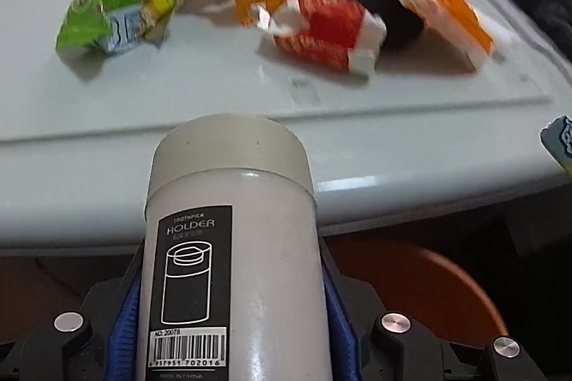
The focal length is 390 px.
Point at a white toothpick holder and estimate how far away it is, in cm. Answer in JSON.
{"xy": [232, 283], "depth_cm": 7.6}
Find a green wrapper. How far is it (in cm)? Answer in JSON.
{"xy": [119, 7], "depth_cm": 25.5}
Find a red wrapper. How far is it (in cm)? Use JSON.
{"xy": [326, 32], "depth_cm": 25.5}
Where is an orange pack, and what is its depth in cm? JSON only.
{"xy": [440, 0], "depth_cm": 22.4}
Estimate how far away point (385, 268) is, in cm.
28.8
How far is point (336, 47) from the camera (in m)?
0.254
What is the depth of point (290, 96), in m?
0.252
